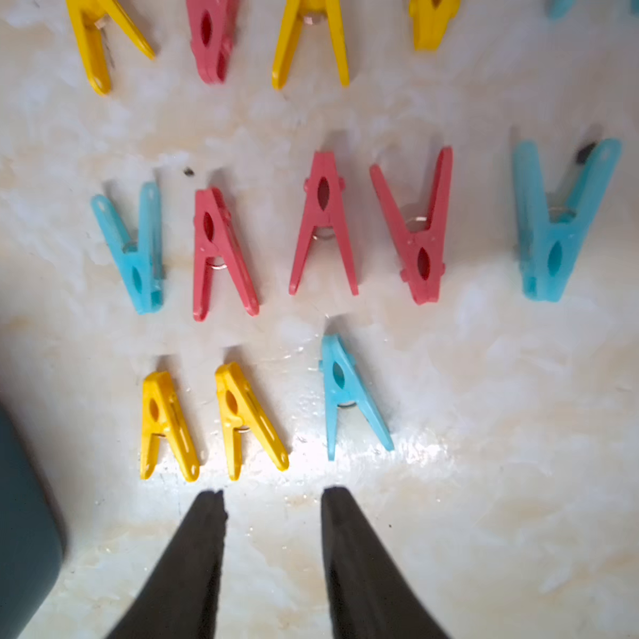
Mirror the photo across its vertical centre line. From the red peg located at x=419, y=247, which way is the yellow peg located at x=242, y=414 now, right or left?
right
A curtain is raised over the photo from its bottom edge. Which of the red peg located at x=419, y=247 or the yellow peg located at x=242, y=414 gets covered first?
the yellow peg
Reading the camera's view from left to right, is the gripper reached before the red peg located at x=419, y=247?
yes
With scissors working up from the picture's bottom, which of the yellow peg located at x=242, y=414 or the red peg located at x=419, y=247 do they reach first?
the yellow peg
